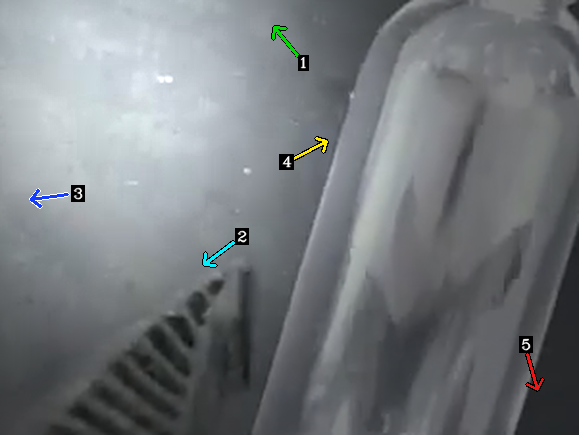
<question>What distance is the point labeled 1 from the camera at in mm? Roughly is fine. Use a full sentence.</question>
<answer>The camera's distance to the point labeled 1 comes out to 159 mm.</answer>
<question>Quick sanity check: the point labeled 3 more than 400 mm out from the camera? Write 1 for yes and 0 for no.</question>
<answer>0</answer>
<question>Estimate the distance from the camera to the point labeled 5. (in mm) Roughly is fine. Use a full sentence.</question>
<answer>The photo places the point labeled 5 at a depth of 158 mm.</answer>
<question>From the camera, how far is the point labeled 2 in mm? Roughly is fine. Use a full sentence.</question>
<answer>Along the camera's viewing axis, the point labeled 2 is 167 mm out.</answer>
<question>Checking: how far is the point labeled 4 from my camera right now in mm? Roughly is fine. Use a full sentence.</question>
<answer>The photo places the point labeled 4 at a depth of 160 mm.</answer>
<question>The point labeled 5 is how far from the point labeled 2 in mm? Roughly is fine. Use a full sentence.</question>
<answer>The distance from the point labeled 2 to the point labeled 5 is 66 mm.</answer>
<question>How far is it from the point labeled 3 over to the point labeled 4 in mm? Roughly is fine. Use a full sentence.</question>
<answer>The straight-line distance between the point labeled 3 and the point labeled 4 is 59 mm.</answer>
